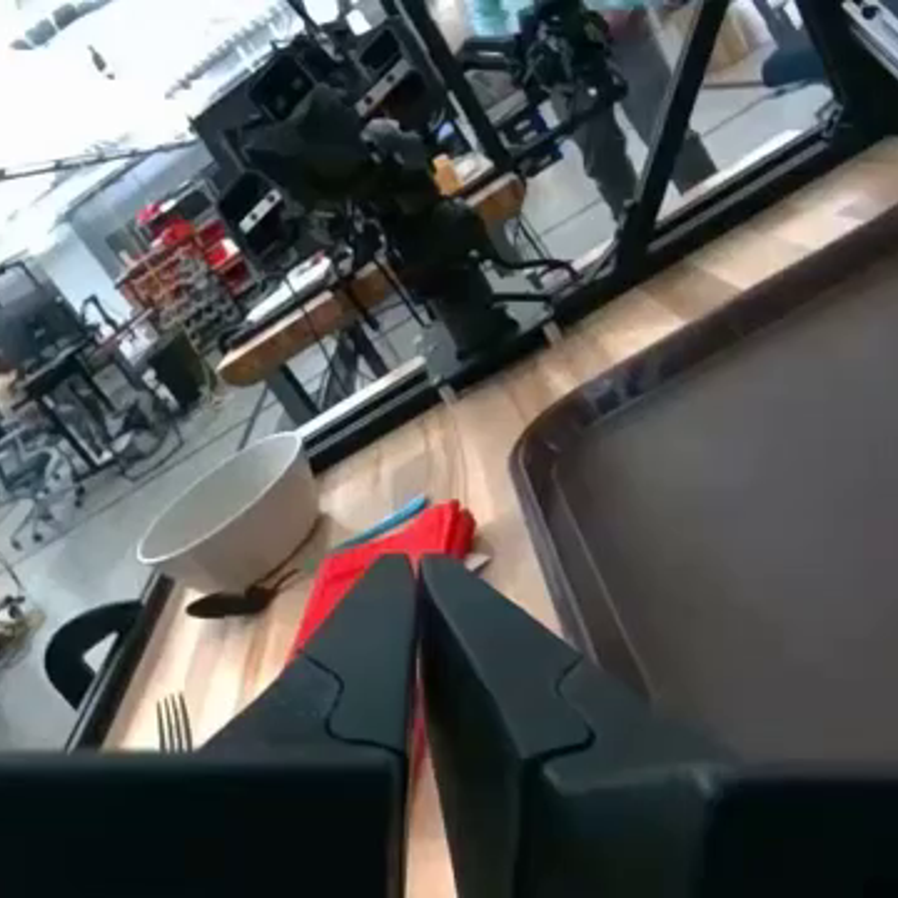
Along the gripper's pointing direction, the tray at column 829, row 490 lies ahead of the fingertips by 0.232 meters.
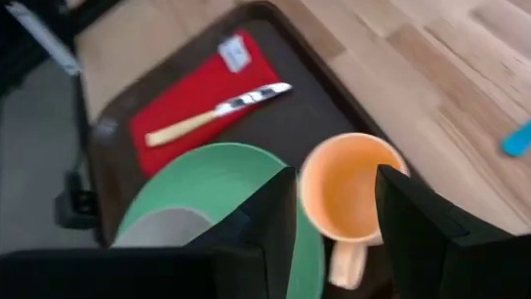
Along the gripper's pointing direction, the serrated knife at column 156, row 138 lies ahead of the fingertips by 0.316 meters.
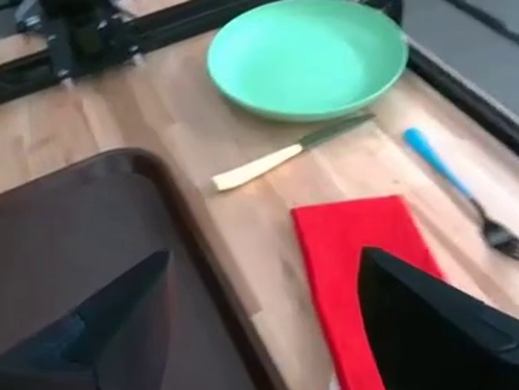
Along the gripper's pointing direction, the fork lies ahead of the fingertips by 0.286 meters.
